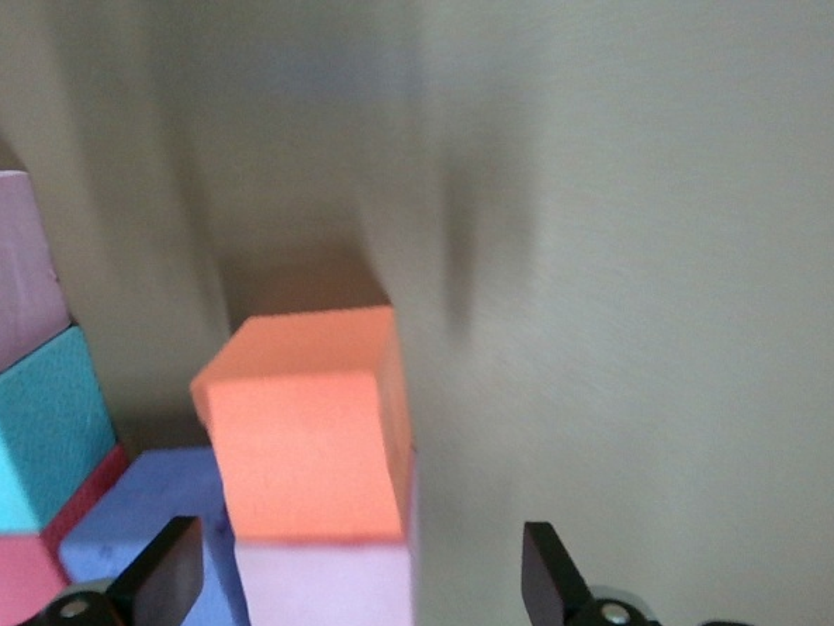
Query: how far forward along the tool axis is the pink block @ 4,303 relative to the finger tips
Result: 0.033 m
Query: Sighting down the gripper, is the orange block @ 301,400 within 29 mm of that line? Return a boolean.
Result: false
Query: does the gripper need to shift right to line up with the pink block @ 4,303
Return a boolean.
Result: false
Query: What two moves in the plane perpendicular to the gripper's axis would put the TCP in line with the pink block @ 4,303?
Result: left by 0.129 m / up by 0.074 m
